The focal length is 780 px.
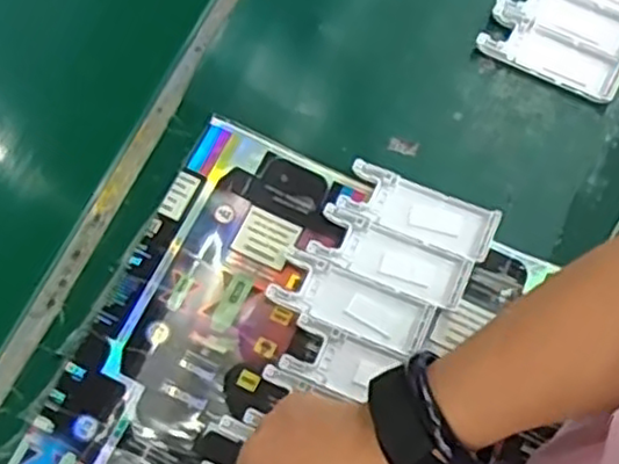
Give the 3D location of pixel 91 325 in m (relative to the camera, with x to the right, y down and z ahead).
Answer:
(-0.144, 0.061, 0.506)

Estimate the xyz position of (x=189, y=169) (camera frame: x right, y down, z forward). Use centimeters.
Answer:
(-8.5, -4.4, 55.0)

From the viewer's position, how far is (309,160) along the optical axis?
21.97 inches

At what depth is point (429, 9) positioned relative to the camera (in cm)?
60.9

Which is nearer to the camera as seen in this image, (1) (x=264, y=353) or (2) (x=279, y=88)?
(1) (x=264, y=353)

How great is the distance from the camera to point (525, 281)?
52.6 centimetres

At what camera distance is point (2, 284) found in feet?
5.146

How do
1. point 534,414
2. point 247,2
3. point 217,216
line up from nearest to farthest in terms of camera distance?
point 534,414 → point 217,216 → point 247,2

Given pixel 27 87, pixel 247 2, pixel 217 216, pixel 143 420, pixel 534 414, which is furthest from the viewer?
pixel 27 87

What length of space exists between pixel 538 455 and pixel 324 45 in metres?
0.332

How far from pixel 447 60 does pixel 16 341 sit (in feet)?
1.210

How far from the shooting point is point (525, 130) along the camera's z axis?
56.8cm

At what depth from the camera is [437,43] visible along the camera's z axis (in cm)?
59.5

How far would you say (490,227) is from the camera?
529mm

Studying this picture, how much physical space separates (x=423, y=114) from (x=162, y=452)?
0.299 meters

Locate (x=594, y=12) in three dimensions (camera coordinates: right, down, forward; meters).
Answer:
(0.222, -0.171, 0.610)

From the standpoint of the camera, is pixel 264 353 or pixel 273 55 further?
pixel 273 55

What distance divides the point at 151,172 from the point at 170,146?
0.079ft

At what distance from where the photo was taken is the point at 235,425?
48.0 cm

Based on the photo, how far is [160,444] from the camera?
0.486 metres

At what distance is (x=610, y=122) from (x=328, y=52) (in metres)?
0.213

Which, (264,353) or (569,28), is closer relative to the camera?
(264,353)

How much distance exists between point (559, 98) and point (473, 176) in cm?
9.3
